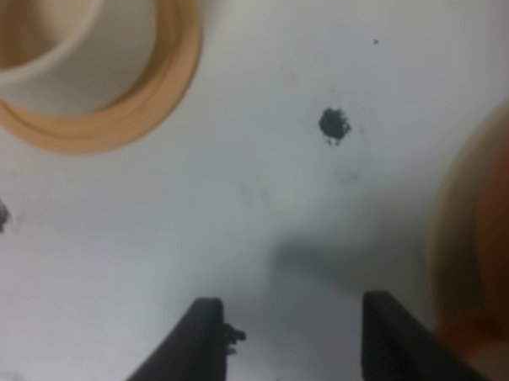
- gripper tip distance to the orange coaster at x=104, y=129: 7.9 centimeters
